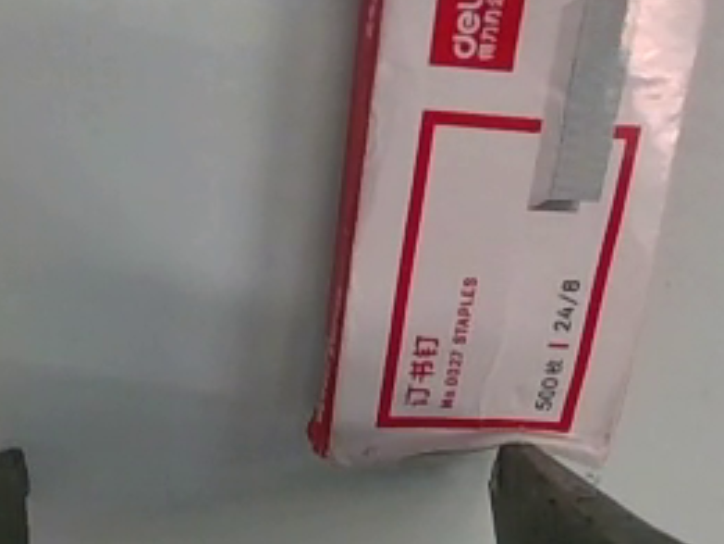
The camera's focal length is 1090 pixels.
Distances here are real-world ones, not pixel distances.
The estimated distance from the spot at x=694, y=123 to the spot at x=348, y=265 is 5 cm.
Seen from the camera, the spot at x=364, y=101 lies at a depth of 12 cm.
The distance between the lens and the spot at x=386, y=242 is 13 cm.
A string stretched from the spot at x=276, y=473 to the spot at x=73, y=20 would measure 7 cm.
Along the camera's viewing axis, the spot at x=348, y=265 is 13 cm out.
